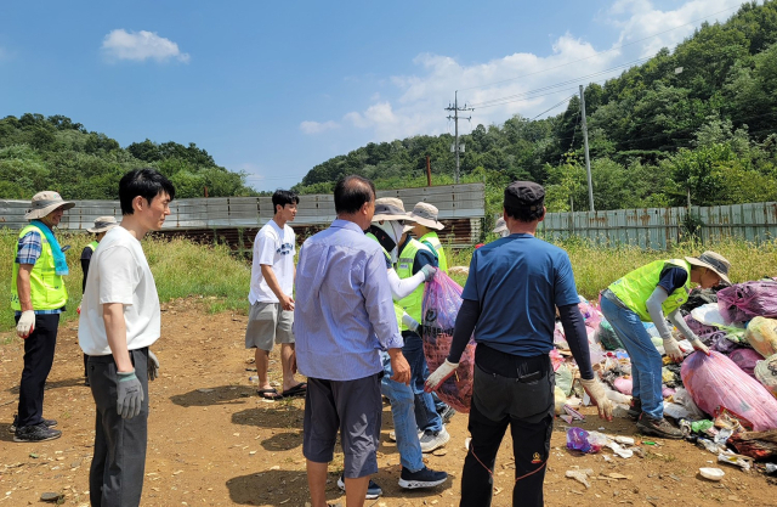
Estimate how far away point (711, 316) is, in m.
5.289
